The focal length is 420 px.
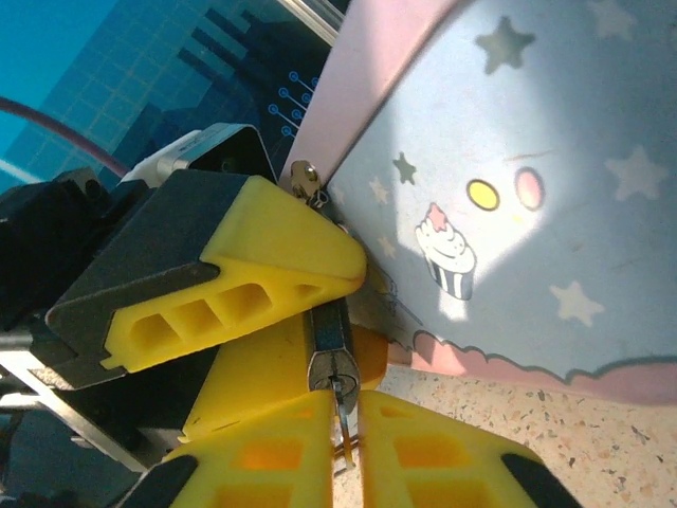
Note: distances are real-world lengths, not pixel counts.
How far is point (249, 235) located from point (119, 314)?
3.3cm

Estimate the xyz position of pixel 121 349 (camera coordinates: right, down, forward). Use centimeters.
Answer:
(-5.1, 2.1, 9.6)

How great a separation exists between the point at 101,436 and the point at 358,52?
0.12 metres

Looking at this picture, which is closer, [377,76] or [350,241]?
[377,76]

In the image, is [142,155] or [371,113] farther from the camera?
[142,155]

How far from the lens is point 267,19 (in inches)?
28.40

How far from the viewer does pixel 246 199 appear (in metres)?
0.10

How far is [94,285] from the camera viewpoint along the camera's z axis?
8.8 cm

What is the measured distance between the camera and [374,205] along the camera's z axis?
0.10m

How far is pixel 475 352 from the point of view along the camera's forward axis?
0.296ft

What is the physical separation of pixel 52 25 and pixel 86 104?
0.12m

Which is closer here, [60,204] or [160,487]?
[160,487]

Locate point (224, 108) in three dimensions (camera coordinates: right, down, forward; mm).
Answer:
(-195, -254, 699)

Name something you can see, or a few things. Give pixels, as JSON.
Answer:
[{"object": "pastel rectangular tin", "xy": [508, 212]}, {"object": "thin dark metal key", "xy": [344, 425]}]

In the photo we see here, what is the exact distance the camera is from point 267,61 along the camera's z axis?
2.376 ft

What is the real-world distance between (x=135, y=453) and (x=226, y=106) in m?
0.67

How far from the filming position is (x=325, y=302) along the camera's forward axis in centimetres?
10.2

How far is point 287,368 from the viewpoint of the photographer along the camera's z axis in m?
0.13
